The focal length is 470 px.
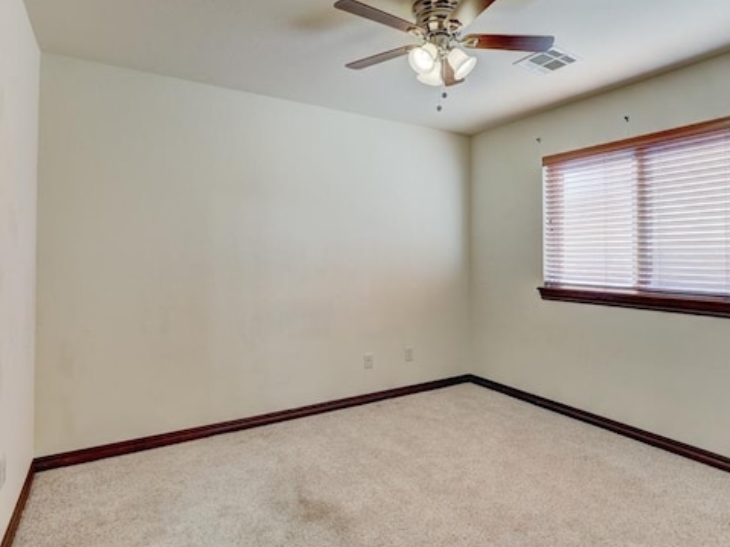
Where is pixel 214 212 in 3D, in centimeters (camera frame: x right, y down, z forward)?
(-101, -42, 334)

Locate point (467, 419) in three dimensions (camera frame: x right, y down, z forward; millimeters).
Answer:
(765, 1077, 3489)

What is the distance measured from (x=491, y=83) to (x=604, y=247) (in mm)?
1431

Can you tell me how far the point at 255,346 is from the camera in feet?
11.5

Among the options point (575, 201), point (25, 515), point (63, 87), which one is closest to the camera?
point (25, 515)

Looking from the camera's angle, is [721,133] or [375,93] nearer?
[721,133]

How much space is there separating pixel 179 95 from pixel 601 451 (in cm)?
351

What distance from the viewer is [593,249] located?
3389 mm

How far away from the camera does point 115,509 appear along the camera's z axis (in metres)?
2.43

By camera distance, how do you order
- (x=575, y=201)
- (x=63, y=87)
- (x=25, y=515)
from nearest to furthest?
(x=25, y=515), (x=63, y=87), (x=575, y=201)

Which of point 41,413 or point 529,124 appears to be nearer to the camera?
point 41,413

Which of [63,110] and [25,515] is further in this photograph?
[63,110]

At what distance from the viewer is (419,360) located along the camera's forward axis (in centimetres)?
426

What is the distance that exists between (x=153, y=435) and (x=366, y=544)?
5.73 ft

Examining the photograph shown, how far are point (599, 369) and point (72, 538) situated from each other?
3.17 meters

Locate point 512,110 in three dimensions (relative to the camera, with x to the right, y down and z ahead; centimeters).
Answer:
(119, -130, 364)

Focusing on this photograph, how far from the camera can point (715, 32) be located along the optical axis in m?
2.26

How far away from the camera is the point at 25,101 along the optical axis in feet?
7.99

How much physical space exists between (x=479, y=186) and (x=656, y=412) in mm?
2383

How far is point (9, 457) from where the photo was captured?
7.23ft

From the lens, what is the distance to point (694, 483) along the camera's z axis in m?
2.41

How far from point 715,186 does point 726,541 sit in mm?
1856

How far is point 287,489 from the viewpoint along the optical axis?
2.56 m
